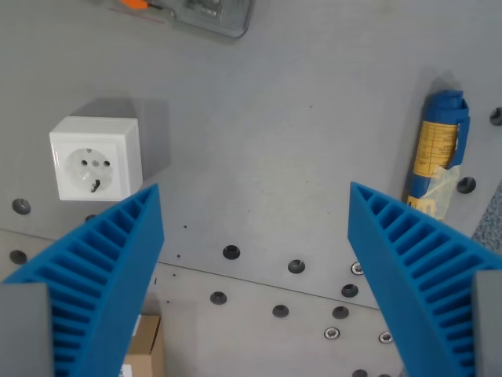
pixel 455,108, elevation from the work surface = 2.1cm
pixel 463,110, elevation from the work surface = 2.2cm
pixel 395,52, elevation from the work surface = 0.0cm
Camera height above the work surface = 41.5cm
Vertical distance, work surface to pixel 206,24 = 2.0cm
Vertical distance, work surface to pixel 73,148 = 4.7cm
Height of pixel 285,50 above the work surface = 0.0cm
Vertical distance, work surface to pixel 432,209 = 2.8cm
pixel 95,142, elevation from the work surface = 4.7cm
